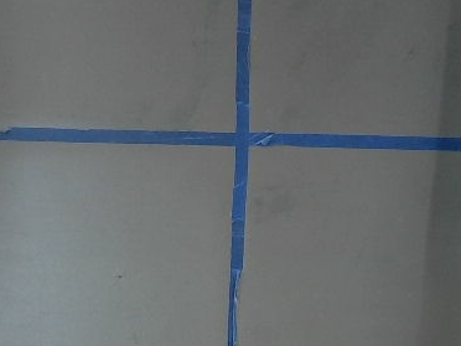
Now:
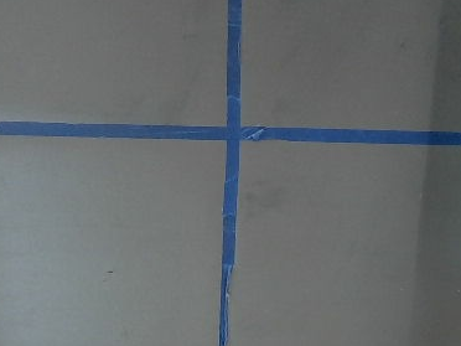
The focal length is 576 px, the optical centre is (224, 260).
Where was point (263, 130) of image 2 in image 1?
[272, 136]
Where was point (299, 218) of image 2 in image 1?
[307, 224]
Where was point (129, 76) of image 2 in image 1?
[139, 82]
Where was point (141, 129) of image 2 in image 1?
[151, 135]
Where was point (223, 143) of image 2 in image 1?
[232, 149]
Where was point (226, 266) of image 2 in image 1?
[234, 270]
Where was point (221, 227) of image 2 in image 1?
[229, 232]
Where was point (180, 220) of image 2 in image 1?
[189, 225]
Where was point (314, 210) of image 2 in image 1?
[322, 215]
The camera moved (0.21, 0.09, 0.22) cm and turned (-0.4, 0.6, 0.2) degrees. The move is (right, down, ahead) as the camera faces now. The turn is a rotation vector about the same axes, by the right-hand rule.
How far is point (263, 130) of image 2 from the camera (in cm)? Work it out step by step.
Match in image 1: (272, 136)
Lens distortion: small
Without the rotation = (272, 136) rotated by (0.4, -0.6, -0.2) degrees = (266, 132)
Shift in x = 266 − 263 = 3 px, too small to triangulate
Depth ≈ 43.9 cm
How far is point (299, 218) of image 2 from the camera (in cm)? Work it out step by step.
Match in image 1: (307, 224)
Lens distortion: small
Without the rotation = (307, 224) rotated by (0.4, -0.6, -0.2) degrees = (301, 220)
Shift in x = 301 − 299 = 2 px, too small to triangulate
Depth ≈ 45.5 cm
